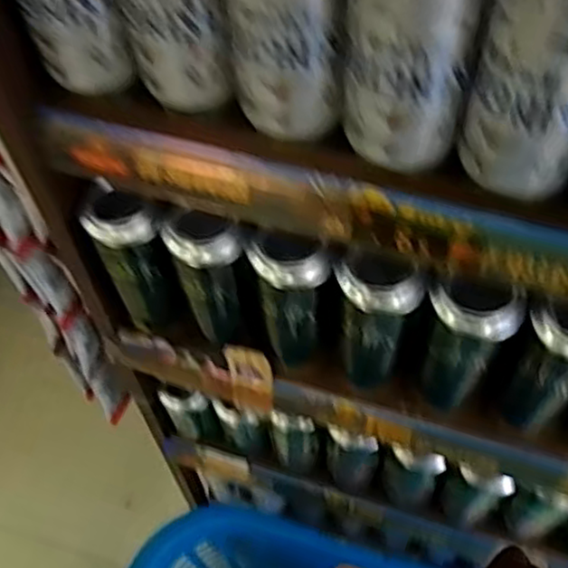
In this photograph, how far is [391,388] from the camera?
604 mm

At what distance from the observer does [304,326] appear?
0.581m

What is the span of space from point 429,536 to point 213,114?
605mm

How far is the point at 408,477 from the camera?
29.68 inches

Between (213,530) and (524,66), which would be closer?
(524,66)

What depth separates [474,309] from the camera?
0.475 meters

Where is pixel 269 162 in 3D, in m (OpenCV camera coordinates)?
(-0.008, -0.073, 0.433)

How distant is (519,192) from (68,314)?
1.486 feet

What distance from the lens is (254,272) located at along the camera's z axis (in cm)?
52.2

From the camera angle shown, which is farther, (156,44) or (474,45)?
(156,44)

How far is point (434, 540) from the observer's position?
82.7 centimetres

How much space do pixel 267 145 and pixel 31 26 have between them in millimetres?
153

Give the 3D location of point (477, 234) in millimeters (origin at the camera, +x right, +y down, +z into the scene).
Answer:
(111, -27, 405)

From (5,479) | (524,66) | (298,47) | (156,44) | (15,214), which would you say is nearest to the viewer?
(524,66)

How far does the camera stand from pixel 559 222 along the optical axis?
40.0 cm

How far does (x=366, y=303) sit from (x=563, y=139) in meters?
0.190

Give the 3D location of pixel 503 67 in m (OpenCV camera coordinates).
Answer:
(0.100, -0.098, 0.328)

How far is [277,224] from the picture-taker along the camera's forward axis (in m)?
0.521

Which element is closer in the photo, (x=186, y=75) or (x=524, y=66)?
(x=524, y=66)

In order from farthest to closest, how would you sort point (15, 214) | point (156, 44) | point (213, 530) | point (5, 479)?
point (5, 479) > point (213, 530) > point (15, 214) > point (156, 44)

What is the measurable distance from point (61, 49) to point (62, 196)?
122 mm

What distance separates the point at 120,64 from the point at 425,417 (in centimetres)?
37.5

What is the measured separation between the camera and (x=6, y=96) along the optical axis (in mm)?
453
